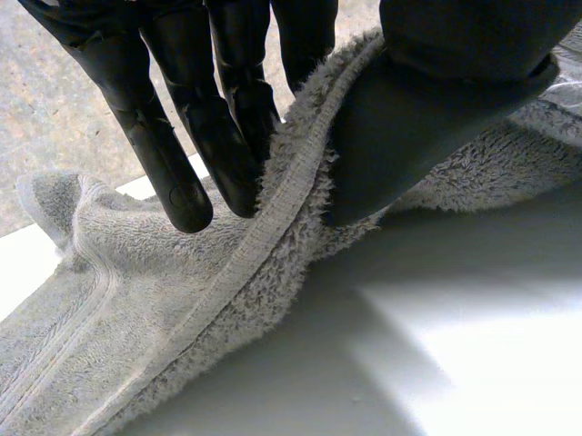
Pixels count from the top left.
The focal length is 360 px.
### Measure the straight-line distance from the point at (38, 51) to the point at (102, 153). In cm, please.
17.4 cm

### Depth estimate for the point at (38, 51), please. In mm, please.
552 mm

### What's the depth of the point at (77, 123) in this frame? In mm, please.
599 mm

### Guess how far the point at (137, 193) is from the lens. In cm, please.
58.8 cm

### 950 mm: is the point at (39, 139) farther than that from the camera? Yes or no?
no

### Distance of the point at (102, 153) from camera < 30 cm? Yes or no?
no

